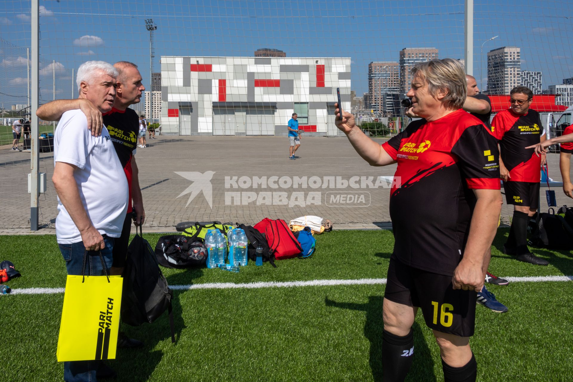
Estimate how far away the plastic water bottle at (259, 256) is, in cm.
533.2
